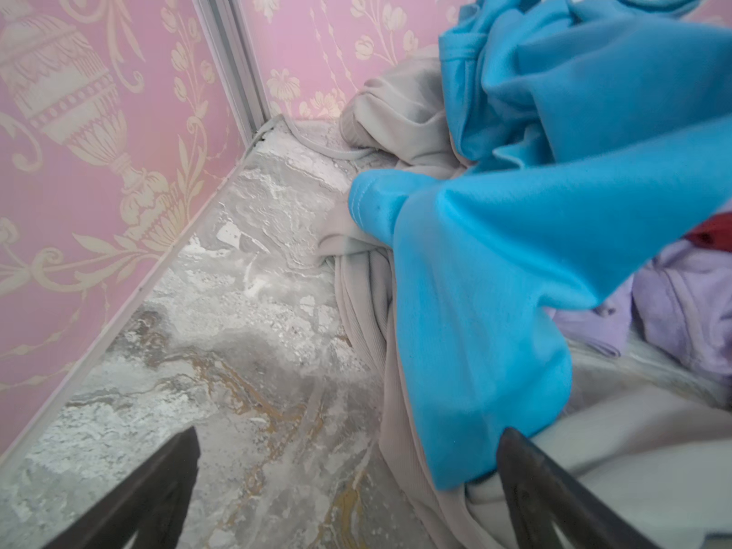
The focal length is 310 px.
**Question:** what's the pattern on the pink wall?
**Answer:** It has cream-coloured flowers, leafy scrolls and an urn design.

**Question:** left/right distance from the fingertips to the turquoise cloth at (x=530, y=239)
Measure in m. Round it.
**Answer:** right: 0.06

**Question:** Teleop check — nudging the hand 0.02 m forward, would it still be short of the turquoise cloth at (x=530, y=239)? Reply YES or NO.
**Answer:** YES.

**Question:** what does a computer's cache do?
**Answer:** It keeps frequently used data somewhere fast so it can be accessed more quickly.

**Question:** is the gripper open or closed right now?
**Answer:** Open

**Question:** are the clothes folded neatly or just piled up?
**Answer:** Piled up, not folded

